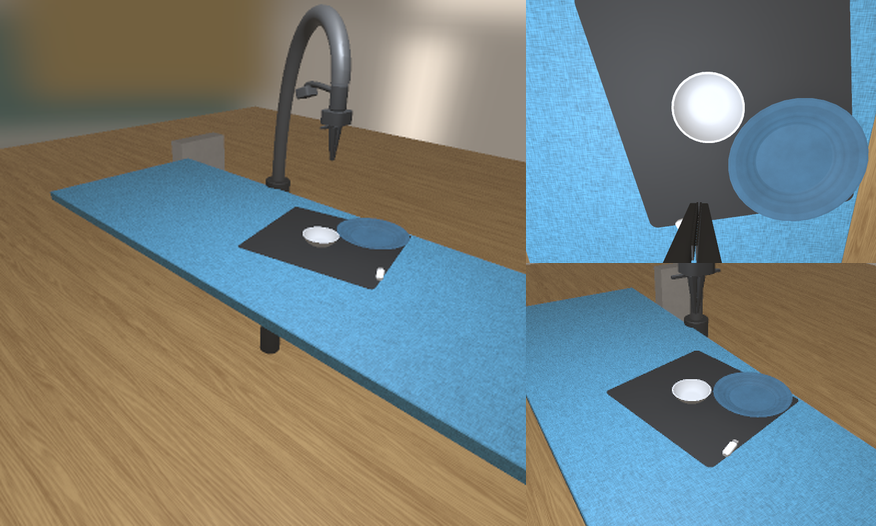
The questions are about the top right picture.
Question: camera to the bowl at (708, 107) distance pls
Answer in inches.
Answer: About 14.6 inches from the camera.

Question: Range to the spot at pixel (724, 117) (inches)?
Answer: Somewhere near 14.7 inches.

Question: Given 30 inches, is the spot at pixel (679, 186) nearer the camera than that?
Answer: Yes

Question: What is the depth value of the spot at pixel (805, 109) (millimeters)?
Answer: Its depth is about 352 millimeters.

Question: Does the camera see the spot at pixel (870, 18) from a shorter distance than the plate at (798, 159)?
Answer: Yes

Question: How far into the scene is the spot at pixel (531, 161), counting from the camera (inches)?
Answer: Looks like 16.8 inches.

